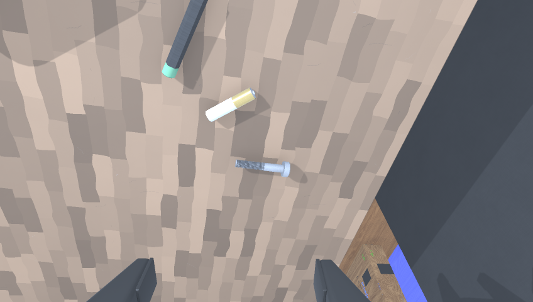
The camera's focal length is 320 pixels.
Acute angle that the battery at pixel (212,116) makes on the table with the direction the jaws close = 29°
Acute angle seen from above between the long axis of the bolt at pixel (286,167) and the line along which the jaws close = 11°
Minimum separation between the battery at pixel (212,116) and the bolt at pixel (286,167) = 2 inches
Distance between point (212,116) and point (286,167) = 3 inches
